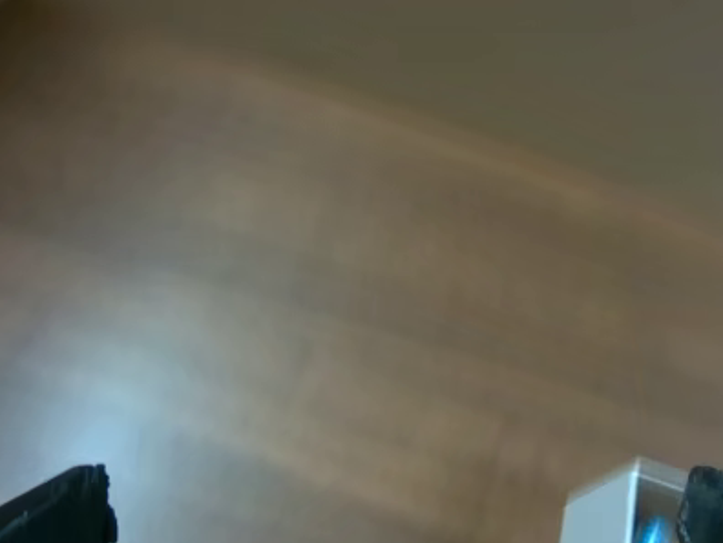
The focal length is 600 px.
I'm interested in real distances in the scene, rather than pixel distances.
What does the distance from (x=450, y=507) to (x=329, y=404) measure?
0.117m

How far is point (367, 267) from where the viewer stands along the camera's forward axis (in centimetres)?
52.7

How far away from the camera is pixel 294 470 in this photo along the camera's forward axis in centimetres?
42.6

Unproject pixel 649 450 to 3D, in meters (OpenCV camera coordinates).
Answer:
(0.230, 0.143, 0.455)

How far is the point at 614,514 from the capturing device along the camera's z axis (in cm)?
34.4

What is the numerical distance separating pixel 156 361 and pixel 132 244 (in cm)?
11.5

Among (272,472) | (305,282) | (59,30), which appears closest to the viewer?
(272,472)

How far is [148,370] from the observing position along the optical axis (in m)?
0.459

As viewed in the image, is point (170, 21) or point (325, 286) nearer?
point (325, 286)

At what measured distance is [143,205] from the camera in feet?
1.780

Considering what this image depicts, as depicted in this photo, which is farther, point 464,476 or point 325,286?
point 325,286

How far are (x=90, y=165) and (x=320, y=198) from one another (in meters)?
0.212

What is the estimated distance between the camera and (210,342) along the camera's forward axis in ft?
1.560

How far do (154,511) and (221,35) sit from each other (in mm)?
448

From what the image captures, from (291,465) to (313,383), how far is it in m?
0.065

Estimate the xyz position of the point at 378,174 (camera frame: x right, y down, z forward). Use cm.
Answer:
(1.8, -9.5, 58.8)

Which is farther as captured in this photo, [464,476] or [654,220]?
[654,220]

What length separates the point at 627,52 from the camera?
18.93 inches

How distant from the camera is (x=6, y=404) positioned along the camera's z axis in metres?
0.435

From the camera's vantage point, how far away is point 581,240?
566mm

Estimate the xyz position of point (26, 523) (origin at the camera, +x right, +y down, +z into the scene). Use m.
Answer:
(-0.042, 0.032, 0.076)

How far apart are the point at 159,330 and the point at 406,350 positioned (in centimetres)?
19.7

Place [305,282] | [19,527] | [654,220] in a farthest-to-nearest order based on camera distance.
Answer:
[654,220] > [305,282] > [19,527]
